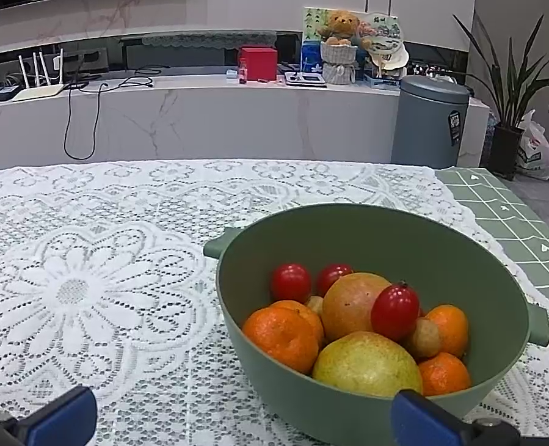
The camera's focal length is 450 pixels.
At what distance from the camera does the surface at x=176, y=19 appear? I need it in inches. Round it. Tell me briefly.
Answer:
Measured from the camera, the surface at x=176, y=19 is 66 inches away.
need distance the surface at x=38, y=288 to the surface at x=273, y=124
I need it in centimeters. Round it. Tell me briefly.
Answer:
distance from the surface at x=38, y=288 to the surface at x=273, y=124 is roughly 138 centimeters
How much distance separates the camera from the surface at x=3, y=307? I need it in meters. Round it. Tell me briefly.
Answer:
From the viewpoint of this photo, the surface at x=3, y=307 is 0.34 meters away.
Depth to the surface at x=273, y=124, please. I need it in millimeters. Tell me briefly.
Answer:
The surface at x=273, y=124 sits 1669 millimeters from the camera.
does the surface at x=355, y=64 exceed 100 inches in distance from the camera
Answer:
nope
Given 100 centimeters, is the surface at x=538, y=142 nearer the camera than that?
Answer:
nope
